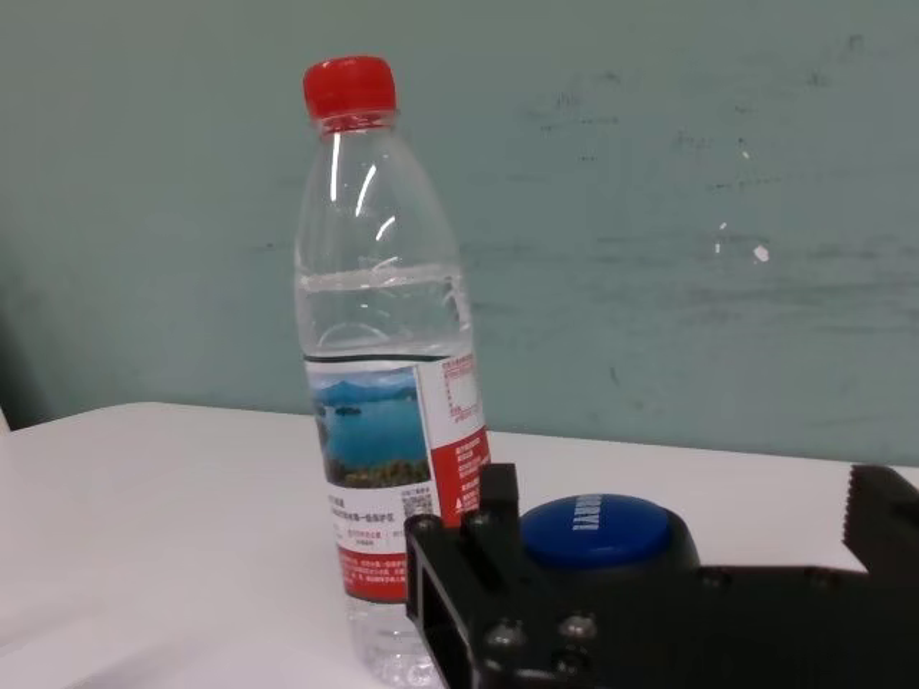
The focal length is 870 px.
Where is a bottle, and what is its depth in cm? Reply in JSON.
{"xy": [384, 323], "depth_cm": 29.1}
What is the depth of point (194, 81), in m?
0.796
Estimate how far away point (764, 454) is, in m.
0.534
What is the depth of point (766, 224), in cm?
50.6
